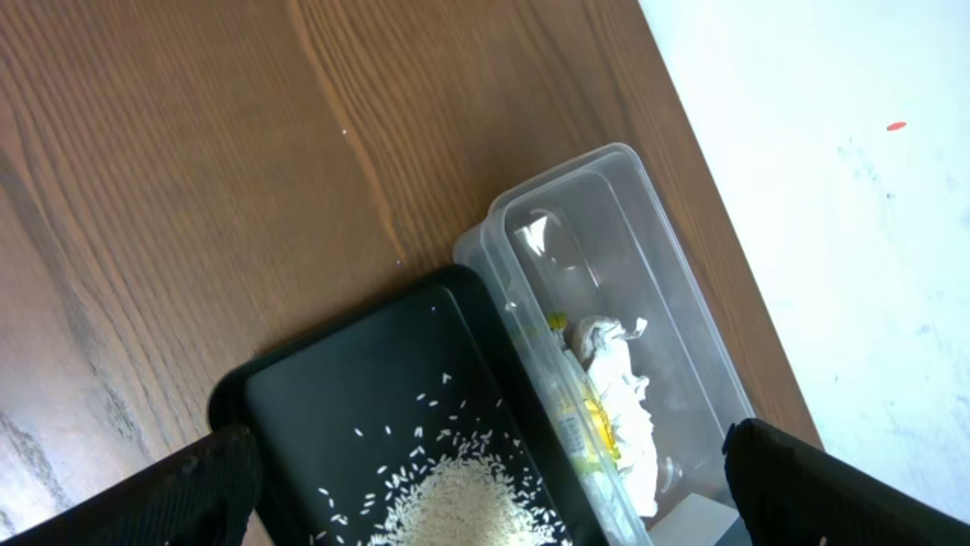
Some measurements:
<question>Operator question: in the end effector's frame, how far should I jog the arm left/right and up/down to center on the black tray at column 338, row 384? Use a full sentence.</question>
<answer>To line the gripper up with the black tray at column 338, row 384 in its own frame, it should move 10.2cm to the left and 14.3cm down.</answer>
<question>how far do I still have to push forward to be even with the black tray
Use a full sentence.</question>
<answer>The fingertips would draw even with the black tray after a forward move of 19.8cm.</answer>
